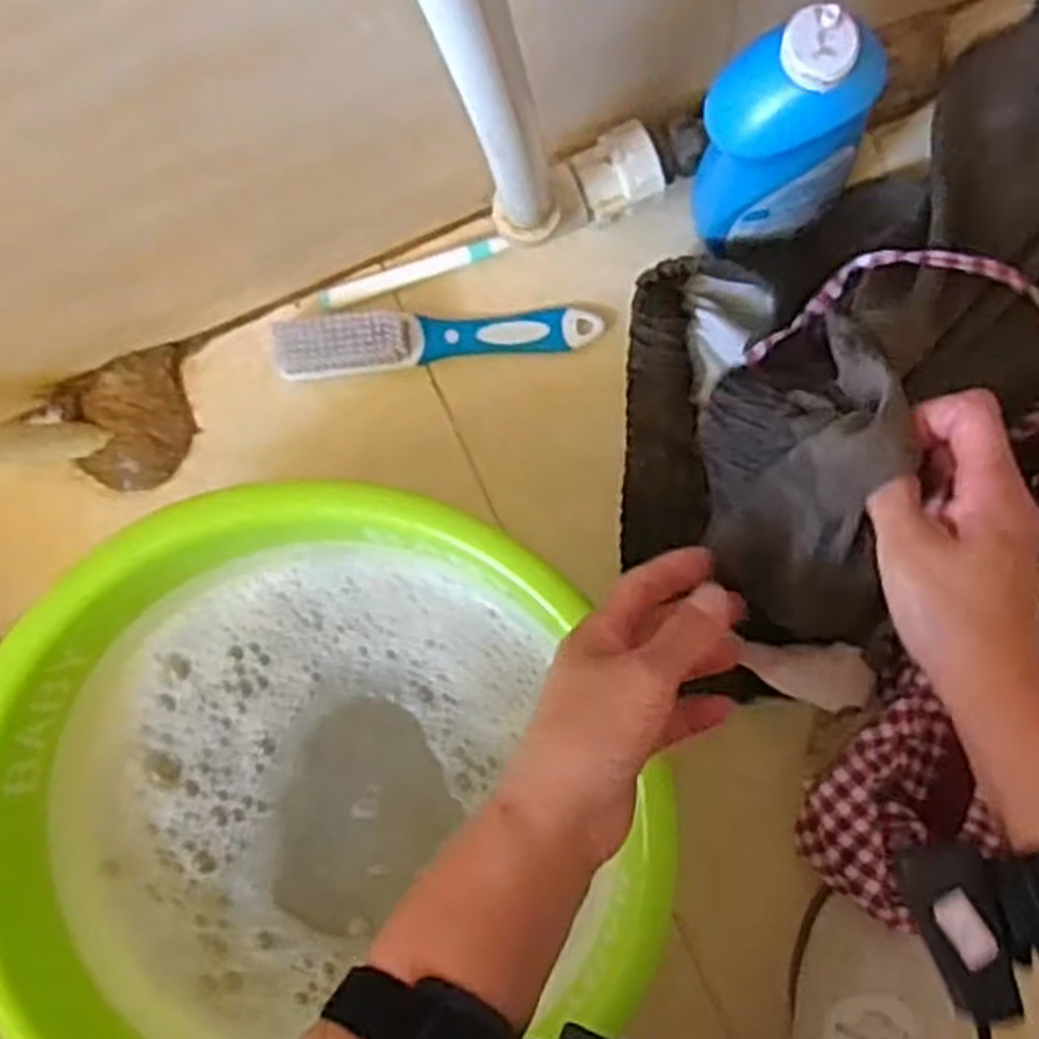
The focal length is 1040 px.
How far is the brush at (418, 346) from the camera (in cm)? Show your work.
Edge pixels: (270, 349), (608, 327)
Physical span across the line of sight ≈ 19.9 cm
Span in the image = √((608 - 270)² + (349 - 327)²) = 339 px
Distance from the camera = focal length · physical span / span in the image = 1040 · 19.9 / 339 = 61.1 cm
